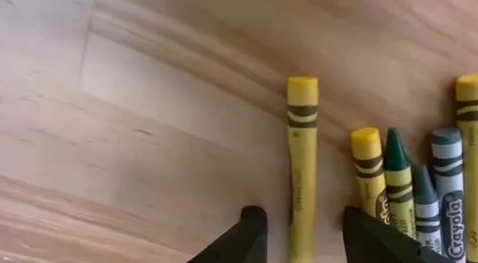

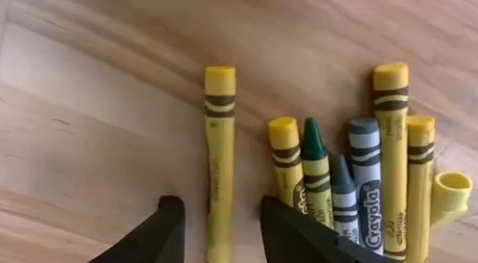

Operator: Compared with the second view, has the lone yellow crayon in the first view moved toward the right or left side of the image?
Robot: right
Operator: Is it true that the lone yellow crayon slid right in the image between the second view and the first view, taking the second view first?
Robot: yes
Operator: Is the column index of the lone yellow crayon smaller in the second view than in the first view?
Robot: yes
